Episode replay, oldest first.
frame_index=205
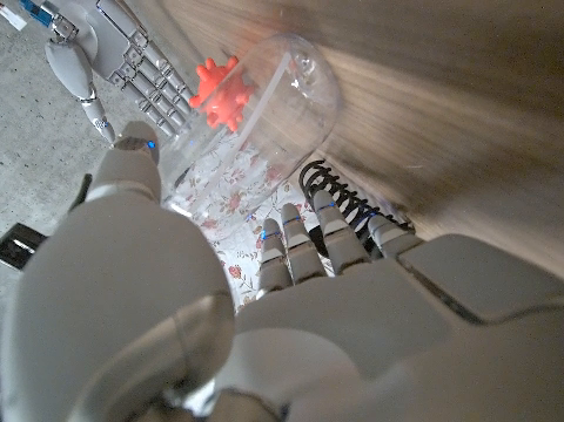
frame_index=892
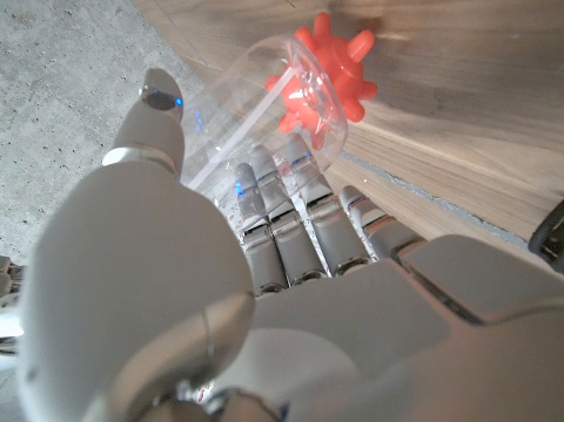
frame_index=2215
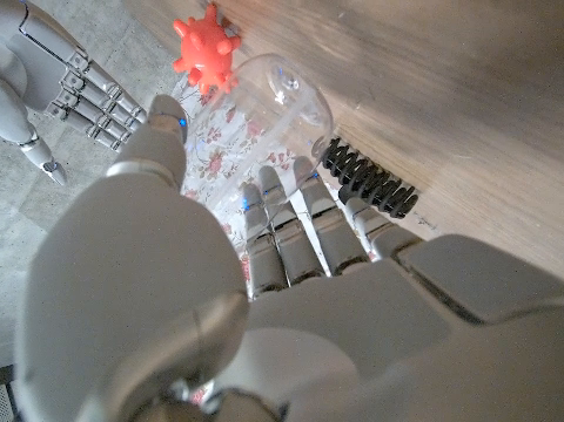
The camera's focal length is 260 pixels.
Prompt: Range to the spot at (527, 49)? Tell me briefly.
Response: Roughly 88 mm from the viewpoint.

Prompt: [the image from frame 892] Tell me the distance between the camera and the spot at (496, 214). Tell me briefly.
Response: Approximately 213 mm.

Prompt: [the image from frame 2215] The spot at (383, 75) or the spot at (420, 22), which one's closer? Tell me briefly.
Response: Going with the spot at (420, 22).

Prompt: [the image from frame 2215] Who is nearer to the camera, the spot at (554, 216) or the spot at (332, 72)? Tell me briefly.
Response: It's the spot at (554, 216).

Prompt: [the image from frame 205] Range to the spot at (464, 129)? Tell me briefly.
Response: Roughly 95 mm from the viewpoint.

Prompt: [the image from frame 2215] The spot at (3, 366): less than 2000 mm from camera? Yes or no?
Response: yes

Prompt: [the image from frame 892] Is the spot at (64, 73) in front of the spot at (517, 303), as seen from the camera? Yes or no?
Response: no

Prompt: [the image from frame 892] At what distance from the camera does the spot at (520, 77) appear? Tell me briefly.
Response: The spot at (520, 77) sits about 121 mm away.

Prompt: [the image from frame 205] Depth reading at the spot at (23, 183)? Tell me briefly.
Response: The depth is 756 mm.

